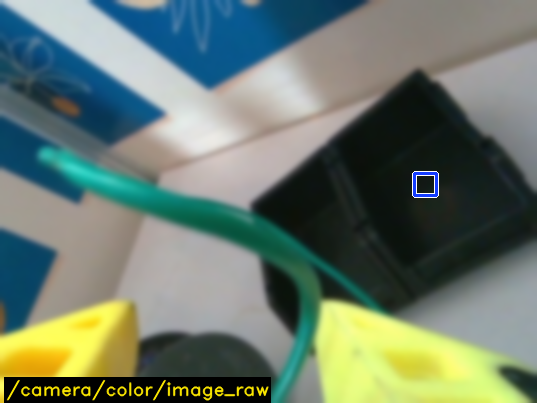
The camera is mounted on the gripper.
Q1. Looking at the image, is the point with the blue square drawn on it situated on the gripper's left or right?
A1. Right.

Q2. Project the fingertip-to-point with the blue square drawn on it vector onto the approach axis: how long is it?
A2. 0.313 m.

